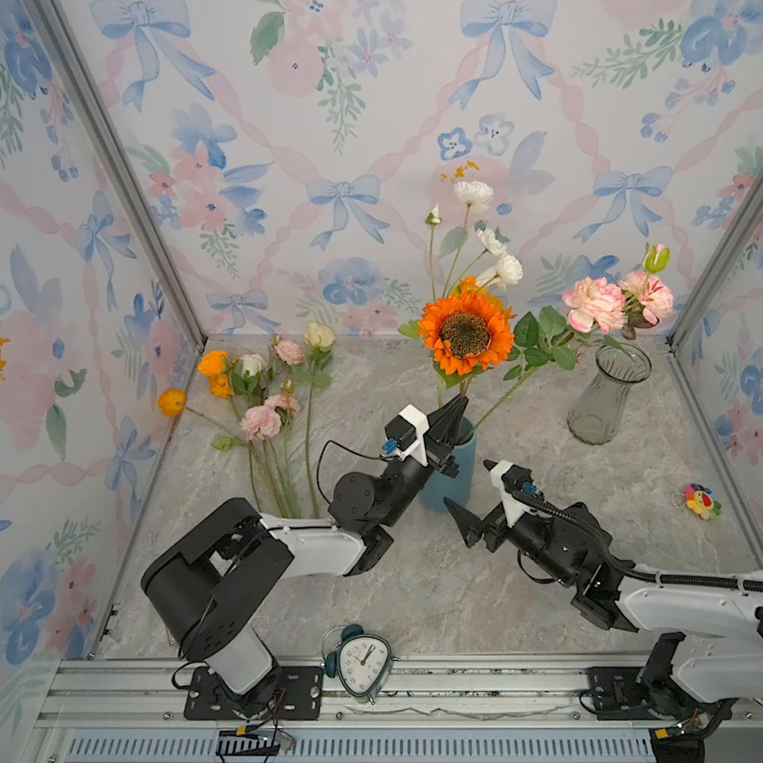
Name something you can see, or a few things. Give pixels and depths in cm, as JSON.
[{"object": "orange ranunculus flower bunch", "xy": [212, 363], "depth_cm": 111.3}]
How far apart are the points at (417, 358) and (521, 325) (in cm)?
54.4
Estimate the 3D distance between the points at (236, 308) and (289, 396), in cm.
30.2
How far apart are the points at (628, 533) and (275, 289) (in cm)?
90.1
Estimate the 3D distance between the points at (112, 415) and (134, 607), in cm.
33.9
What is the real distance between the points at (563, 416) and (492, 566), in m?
0.377
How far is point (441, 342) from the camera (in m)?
0.554
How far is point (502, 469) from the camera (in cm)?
68.1
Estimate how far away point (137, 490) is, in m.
1.003
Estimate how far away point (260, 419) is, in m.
0.975
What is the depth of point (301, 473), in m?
1.002
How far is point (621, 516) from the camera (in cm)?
94.4
